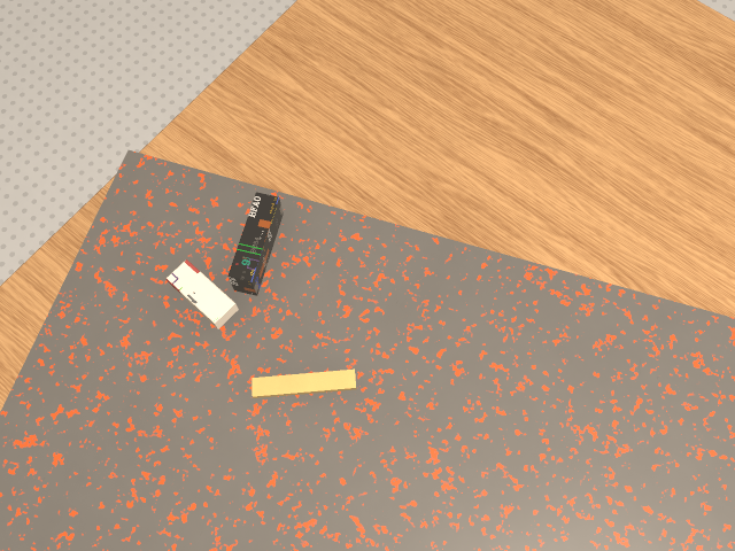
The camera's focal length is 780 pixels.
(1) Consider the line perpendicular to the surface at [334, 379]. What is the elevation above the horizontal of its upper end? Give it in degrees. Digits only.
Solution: 90
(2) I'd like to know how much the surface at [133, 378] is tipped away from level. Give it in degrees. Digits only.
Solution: 0
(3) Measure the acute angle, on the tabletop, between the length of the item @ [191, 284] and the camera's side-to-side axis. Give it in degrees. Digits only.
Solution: 42
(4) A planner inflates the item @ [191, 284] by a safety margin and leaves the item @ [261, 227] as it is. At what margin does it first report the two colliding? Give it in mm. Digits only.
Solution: 11
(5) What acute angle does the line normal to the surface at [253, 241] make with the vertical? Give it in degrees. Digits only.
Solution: 0
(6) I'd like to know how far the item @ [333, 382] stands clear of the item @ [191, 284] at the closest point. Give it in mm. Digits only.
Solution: 62
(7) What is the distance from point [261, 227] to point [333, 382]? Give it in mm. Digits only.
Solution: 165
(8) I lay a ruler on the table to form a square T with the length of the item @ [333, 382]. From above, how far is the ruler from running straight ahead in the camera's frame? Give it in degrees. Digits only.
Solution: 5
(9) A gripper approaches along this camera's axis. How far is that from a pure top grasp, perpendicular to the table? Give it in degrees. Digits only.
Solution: 22
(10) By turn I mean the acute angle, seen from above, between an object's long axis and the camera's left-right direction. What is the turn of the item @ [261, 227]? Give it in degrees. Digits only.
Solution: 76
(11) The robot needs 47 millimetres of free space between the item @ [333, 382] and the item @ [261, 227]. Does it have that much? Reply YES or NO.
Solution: YES
